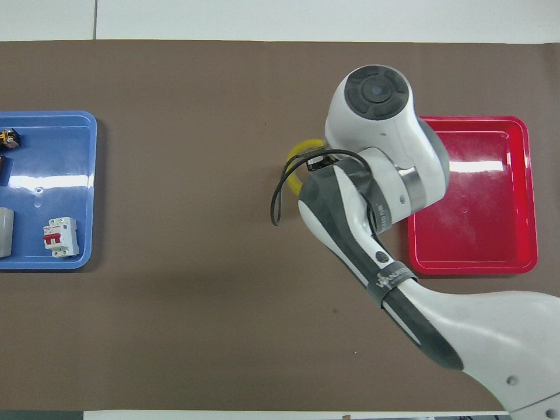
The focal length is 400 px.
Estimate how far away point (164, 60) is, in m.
0.891
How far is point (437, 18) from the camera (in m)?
0.910
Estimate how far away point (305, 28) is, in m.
0.909
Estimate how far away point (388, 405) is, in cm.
81.4
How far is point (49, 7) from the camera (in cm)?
91.8
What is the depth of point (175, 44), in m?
0.895
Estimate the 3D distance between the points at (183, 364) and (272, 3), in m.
0.819
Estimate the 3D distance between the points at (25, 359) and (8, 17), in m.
0.760
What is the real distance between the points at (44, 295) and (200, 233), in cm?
35.2
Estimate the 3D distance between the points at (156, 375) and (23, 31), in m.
0.823
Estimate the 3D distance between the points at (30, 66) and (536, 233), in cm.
114.8
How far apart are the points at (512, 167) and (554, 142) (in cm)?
12.3
